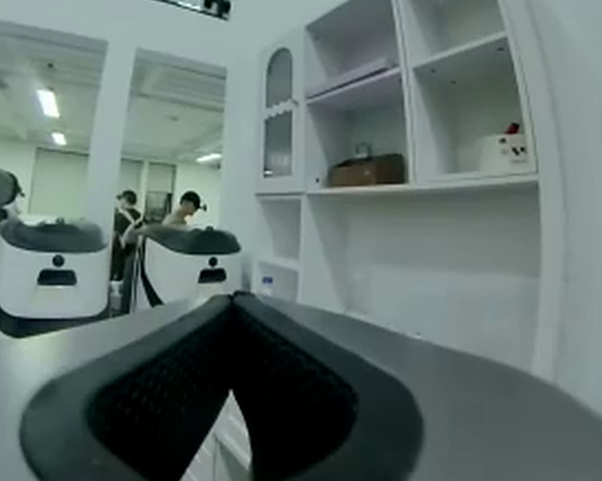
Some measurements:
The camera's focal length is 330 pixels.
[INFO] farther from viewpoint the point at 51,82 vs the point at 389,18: the point at 51,82
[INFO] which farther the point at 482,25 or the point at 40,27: the point at 40,27
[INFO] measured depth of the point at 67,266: 1.2 meters
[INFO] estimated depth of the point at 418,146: 0.8 meters
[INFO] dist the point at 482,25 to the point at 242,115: 1.6 meters
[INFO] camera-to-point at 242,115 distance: 2.1 meters
